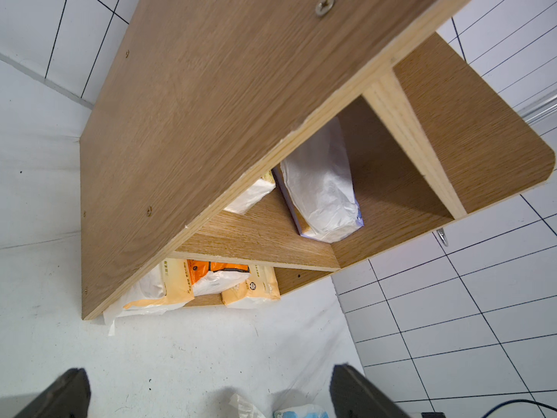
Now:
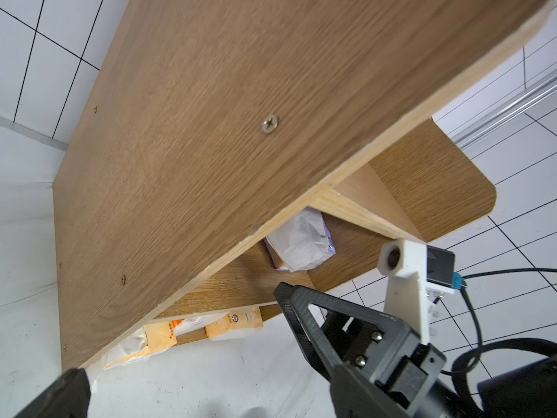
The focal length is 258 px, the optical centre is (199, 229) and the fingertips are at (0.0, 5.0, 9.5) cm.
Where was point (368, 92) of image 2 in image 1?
out of view
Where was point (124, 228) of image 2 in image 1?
[152, 160]
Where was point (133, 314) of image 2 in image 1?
[158, 242]
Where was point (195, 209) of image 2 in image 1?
[231, 120]
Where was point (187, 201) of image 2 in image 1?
[223, 115]
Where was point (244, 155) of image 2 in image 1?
[291, 48]
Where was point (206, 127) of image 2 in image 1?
[248, 33]
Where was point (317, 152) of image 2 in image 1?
[382, 18]
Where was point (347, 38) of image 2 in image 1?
out of view
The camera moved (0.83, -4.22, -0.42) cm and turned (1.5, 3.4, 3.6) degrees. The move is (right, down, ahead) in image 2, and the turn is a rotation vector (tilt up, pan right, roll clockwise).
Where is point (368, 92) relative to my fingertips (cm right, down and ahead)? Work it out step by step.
In image 1: out of view, so can't triangulate
Estimated depth ≈ 9.0 cm
Right of the camera ≈ 5.9 cm
Down from the camera ≈ -4.5 cm
From the fingertips = (right, down, depth) - fingertips = (5.9, -4.5, 9.0) - (0.0, 5.0, 9.5) = (5.9, -9.5, -0.5) cm
Would the fingertips close on that exact spot? no
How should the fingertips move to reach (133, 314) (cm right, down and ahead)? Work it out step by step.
In image 1: (158, 242)
Lens distortion: small, but non-square pixels can throw off triangulation
Estimated depth ≈ 18.6 cm
Right of the camera ≈ -4.8 cm
Down from the camera ≈ 5.7 cm
From the fingertips = (right, down, depth) - fingertips = (-4.8, 5.7, 18.6) - (0.0, 5.0, 9.5) = (-4.8, 0.7, 9.1) cm
Would the fingertips close on that exact spot? no
